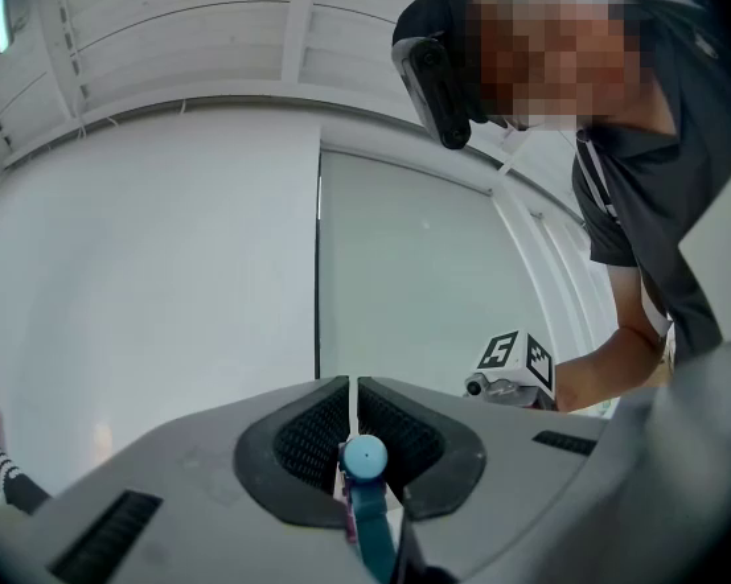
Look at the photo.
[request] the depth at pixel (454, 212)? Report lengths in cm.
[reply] 124.1cm.
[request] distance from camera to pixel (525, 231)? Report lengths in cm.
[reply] 131.4cm.
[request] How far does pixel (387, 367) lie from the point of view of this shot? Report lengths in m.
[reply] 0.704m.
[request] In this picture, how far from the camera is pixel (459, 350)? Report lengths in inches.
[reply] 32.6in.
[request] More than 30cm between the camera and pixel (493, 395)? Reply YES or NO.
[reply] NO.
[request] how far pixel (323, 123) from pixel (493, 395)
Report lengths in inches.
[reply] 58.2in.
